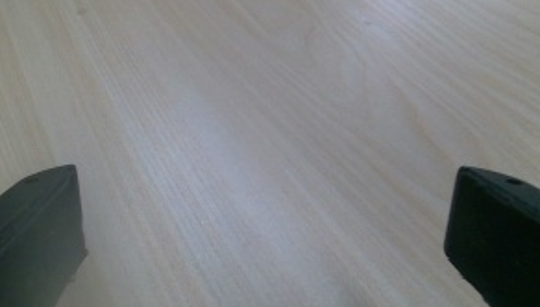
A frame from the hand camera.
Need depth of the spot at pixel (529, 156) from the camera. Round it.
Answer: It's roughly 18 centimetres from the lens.
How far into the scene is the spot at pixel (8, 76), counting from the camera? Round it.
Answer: I'd estimate 19 centimetres.
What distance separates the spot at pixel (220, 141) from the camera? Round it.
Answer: The camera is 17 centimetres from the spot at pixel (220, 141).
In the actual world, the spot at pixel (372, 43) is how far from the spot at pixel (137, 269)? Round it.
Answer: About 16 centimetres, straight-line.
